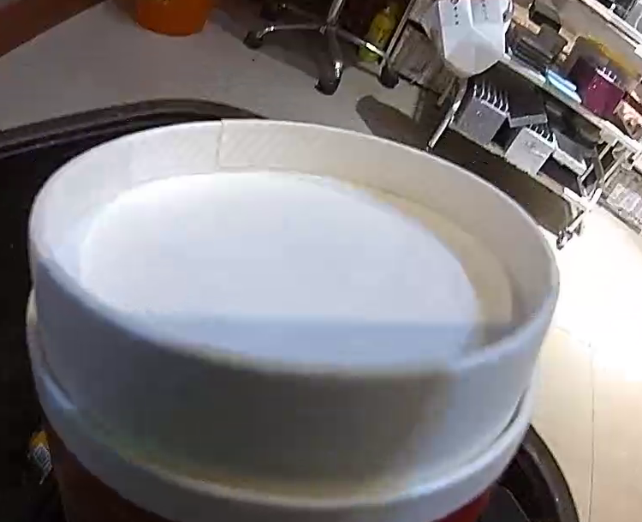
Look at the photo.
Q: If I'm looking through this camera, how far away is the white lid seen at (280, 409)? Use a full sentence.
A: Relative to the camera, the white lid seen at (280, 409) sits at a depth of 5 cm.
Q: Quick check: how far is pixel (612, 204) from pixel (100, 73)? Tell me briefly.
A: The Euclidean distance from pixel (612, 204) to pixel (100, 73) measures 182 cm.
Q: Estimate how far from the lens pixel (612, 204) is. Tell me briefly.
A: The z-distance from the camera to pixel (612, 204) is 182 cm.
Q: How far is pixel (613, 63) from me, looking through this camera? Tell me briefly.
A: The range from the camera to pixel (613, 63) is 129 cm.
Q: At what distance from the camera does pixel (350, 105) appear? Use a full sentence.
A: Seen from the camera, pixel (350, 105) lies at a depth of 154 cm.
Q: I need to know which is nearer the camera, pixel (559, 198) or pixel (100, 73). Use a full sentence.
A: Measured from the camera, the closer of pixel (559, 198) and pixel (100, 73) is pixel (100, 73).
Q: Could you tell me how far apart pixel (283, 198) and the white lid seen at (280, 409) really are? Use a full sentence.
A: The white lid seen at (280, 409) lies at a distance from pixel (283, 198) of about 5 cm.
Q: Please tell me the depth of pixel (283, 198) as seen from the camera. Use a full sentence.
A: In this image, the depth of pixel (283, 198) is roughly 9 cm.
